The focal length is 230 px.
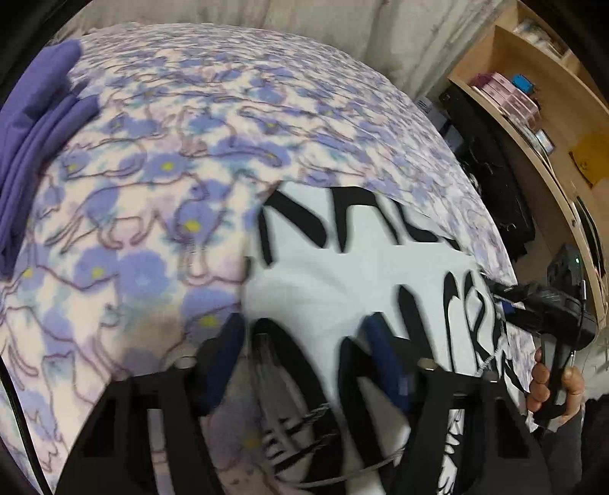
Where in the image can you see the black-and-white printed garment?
[343,258]

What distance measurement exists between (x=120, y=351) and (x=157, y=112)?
267 millimetres

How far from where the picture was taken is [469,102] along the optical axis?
2.112 ft

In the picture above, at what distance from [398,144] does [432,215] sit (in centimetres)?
17.3

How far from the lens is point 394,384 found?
0.229 feet

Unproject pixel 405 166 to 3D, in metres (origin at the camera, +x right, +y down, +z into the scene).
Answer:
(0.181, -0.162, 0.364)

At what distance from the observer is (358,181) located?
0.281 m

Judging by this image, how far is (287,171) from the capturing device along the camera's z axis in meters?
0.241

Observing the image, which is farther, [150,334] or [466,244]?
[466,244]

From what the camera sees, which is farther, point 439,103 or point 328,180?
point 439,103

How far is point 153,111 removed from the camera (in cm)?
20.5

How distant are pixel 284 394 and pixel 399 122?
59.4cm

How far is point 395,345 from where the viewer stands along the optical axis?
8.6cm

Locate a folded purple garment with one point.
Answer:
[34, 125]

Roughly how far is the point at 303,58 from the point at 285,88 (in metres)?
0.274

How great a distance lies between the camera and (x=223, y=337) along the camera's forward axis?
91mm

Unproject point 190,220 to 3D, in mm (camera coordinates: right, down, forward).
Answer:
(-92, -31, 175)

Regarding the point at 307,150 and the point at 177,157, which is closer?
the point at 177,157

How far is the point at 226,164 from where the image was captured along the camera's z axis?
0.214 m
